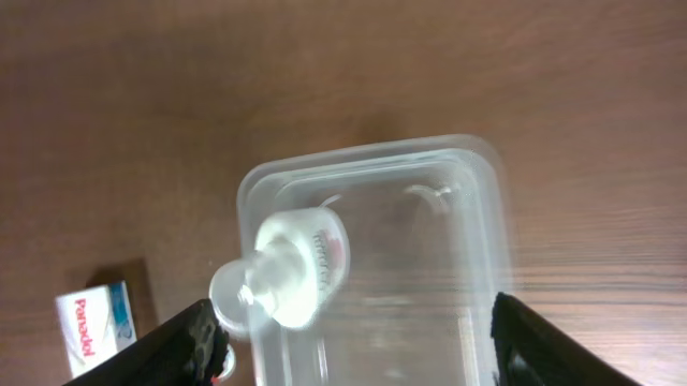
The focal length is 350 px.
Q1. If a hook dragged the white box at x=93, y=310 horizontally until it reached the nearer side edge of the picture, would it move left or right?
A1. left

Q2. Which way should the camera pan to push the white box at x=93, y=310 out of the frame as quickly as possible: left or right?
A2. right

